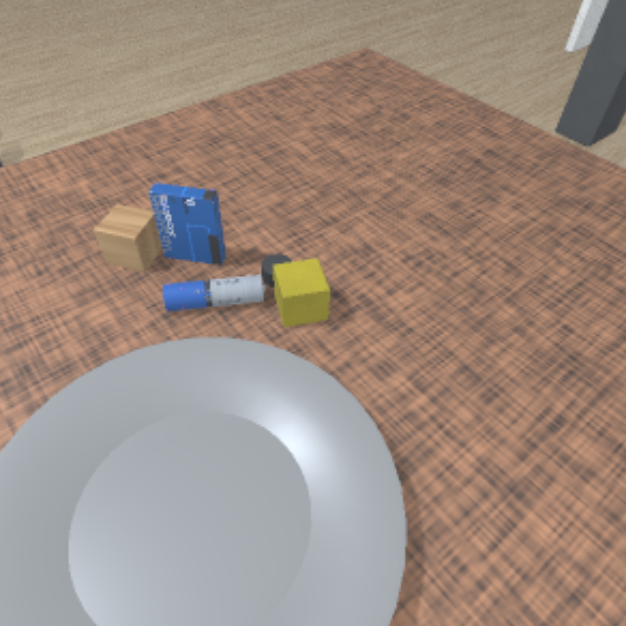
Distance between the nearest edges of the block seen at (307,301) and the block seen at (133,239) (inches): 4
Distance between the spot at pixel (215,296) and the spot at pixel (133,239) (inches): 3
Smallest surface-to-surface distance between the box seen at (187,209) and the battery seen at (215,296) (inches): 1
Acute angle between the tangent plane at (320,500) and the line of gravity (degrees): 70
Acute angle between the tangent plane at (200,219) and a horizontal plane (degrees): 90
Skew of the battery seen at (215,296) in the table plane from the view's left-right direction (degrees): 10
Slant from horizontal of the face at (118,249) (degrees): 90
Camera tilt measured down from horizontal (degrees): 48
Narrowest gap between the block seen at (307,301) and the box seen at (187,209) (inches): 2
